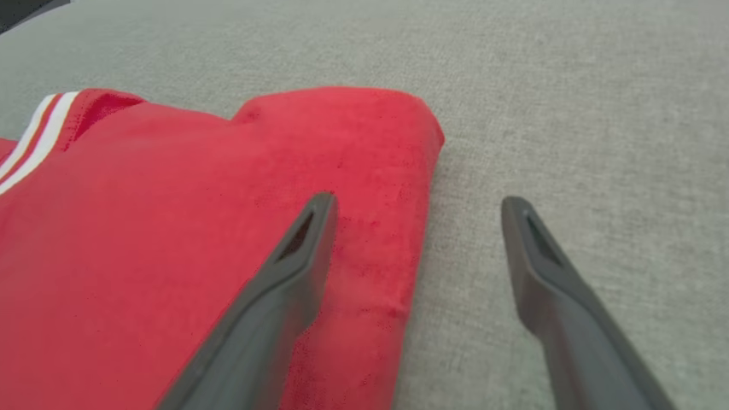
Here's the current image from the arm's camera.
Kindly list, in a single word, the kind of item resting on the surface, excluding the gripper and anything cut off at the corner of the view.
Fabric
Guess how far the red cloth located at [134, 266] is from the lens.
About 12.0 centimeters.
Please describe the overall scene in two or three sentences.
A piece of red fabric with a pair of white stripes near one edge lies on a plain grey surface. Two dark grey gripper fingers extend into the view from the bottom, one over the fabric and the other over the bare surface. A small dark shape is partly visible in the upper left corner.
